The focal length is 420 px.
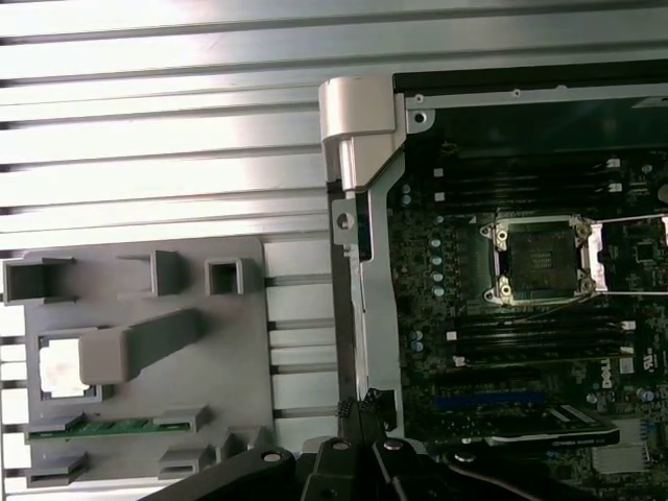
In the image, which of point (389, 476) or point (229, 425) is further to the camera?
point (229, 425)

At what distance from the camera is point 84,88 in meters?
0.382

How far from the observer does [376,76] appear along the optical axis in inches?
8.16

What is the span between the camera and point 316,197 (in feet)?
1.240

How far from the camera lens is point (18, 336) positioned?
1.241ft

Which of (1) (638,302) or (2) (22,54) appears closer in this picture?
(1) (638,302)

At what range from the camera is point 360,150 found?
21.0cm

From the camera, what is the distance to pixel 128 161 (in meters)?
0.380

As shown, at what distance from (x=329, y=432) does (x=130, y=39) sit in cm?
40.6

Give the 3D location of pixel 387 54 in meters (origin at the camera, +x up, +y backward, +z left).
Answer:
(0.185, -0.378, -0.051)

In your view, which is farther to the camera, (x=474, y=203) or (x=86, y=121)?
(x=86, y=121)

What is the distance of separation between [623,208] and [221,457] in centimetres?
39.9

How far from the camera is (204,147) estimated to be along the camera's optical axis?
0.380 m

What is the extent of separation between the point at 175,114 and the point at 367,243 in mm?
260

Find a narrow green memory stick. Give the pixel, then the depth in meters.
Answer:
[105,426], 0.352 meters

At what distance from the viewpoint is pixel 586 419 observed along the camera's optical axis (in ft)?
0.970

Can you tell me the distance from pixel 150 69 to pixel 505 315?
390mm

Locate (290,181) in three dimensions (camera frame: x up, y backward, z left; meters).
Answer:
(0.069, -0.378, 0.038)
